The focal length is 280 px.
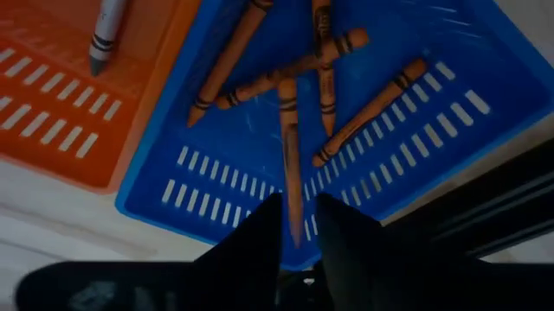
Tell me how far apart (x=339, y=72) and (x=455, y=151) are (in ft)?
0.229

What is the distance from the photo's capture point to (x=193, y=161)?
0.563 feet

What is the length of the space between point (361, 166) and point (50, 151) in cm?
15.9

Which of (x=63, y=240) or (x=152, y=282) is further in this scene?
(x=63, y=240)

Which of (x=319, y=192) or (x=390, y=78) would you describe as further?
(x=319, y=192)

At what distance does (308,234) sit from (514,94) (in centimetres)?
13.1

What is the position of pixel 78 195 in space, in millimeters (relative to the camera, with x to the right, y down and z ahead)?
(-153, 29, 212)

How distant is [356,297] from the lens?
69 mm

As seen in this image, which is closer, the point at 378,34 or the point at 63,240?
the point at 378,34

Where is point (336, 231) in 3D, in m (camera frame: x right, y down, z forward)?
(0.017, 0.022, 0.082)

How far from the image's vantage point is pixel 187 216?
0.154 metres

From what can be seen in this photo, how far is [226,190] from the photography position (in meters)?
0.177

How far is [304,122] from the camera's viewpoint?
0.173 meters

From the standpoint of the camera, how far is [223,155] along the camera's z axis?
0.187 meters

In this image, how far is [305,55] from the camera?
14.2cm

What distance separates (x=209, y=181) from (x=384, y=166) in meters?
0.104

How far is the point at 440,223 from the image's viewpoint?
22.3 centimetres
